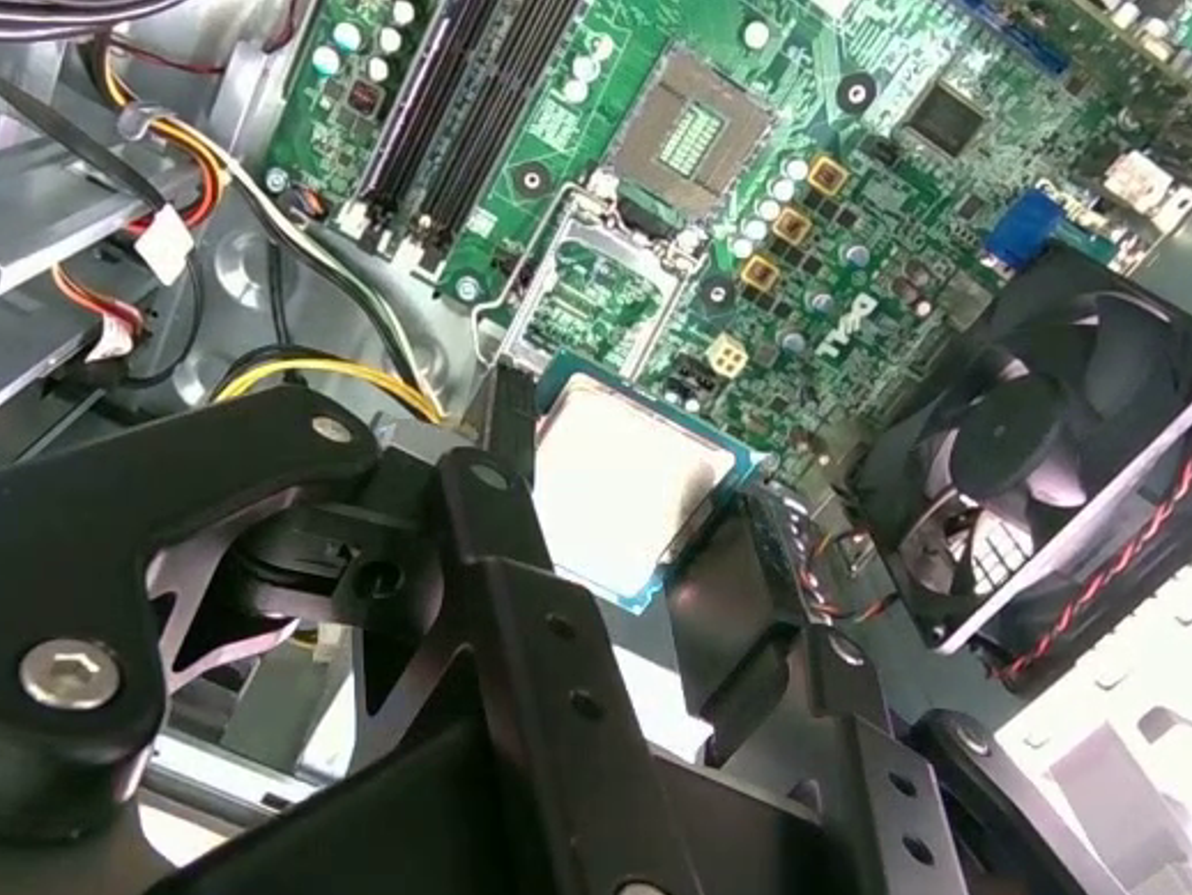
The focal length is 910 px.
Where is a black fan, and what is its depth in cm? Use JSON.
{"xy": [1045, 440], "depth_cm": 22.4}
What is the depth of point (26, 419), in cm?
26.6
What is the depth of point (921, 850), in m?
0.085
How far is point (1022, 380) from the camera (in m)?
0.241
